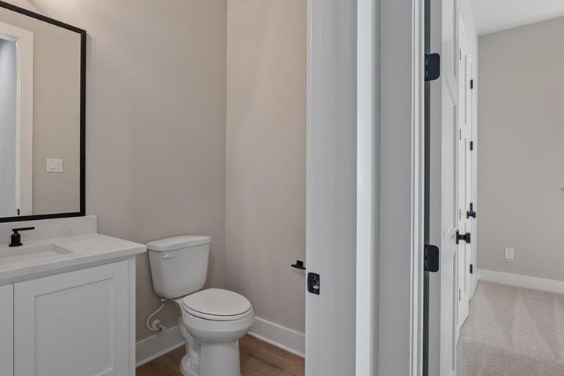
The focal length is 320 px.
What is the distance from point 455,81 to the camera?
148cm

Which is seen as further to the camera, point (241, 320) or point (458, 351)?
point (458, 351)

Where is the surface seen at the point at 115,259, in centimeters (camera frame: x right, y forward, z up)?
(-71, 136, -31)

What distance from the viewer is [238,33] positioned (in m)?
2.44

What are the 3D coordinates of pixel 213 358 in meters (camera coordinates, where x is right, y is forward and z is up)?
(-0.37, 1.72, -0.92)

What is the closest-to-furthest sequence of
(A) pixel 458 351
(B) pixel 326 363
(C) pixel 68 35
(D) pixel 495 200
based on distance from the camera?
(B) pixel 326 363 → (C) pixel 68 35 → (A) pixel 458 351 → (D) pixel 495 200

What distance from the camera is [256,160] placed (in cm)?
233

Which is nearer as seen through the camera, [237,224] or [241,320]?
[241,320]

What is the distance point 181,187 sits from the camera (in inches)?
86.1

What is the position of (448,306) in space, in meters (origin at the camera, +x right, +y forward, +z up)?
(0.62, 1.23, -0.44)

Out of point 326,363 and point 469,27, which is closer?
point 326,363

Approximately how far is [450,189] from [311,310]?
2.57 feet

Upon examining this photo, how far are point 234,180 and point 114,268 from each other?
124 cm

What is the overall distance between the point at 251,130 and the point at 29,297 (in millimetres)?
1631

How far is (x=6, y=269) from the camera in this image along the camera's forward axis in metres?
1.05

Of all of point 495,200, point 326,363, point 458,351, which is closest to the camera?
point 326,363

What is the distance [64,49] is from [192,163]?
0.96m

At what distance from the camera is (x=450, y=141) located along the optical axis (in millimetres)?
1297

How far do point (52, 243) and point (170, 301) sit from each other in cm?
86

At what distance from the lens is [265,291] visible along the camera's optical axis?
2297mm

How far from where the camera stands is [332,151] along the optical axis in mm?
761

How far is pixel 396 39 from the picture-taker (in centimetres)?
84

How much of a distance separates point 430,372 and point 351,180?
0.73m
